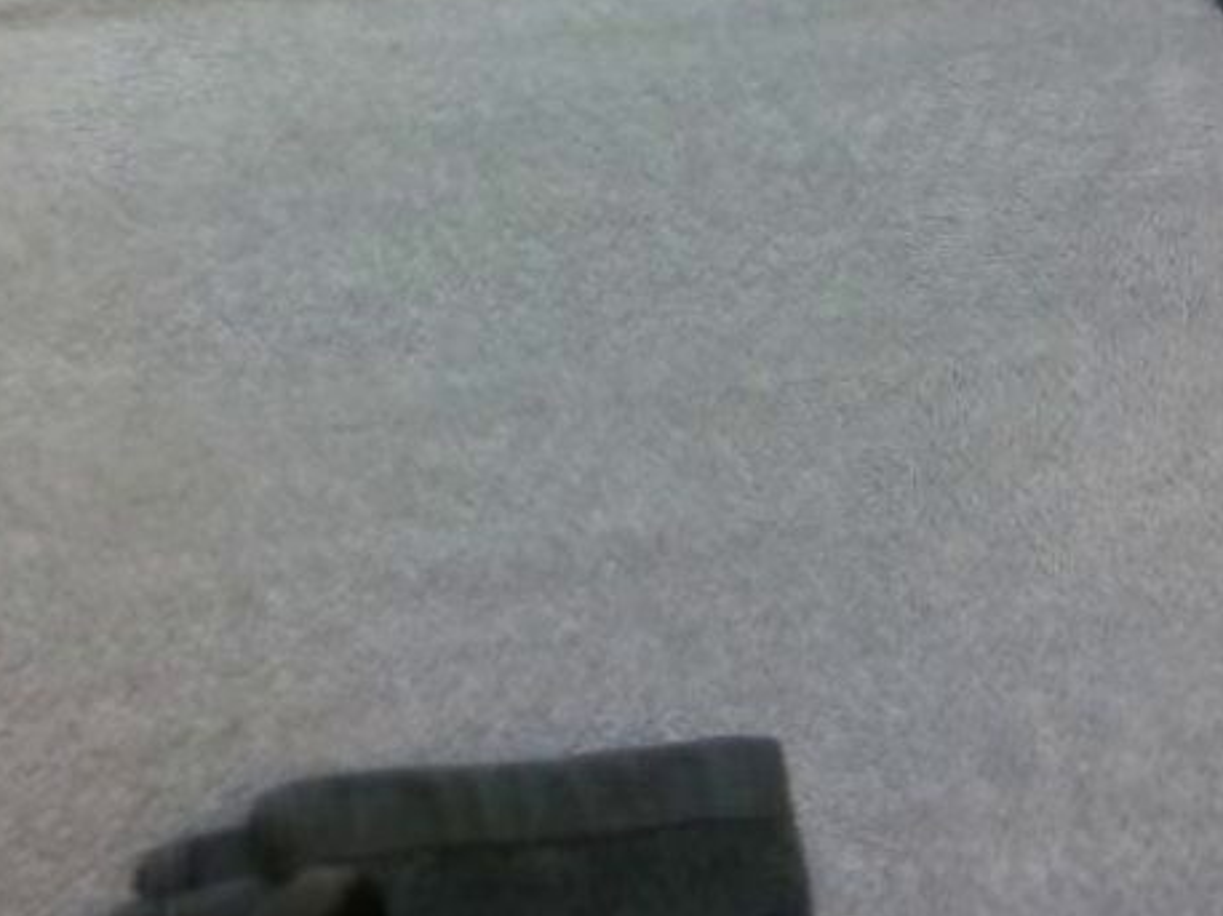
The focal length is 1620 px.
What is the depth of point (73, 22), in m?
0.38
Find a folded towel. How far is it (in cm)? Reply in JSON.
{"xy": [551, 839], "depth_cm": 30.3}
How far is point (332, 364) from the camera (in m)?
0.35
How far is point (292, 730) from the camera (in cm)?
32.2
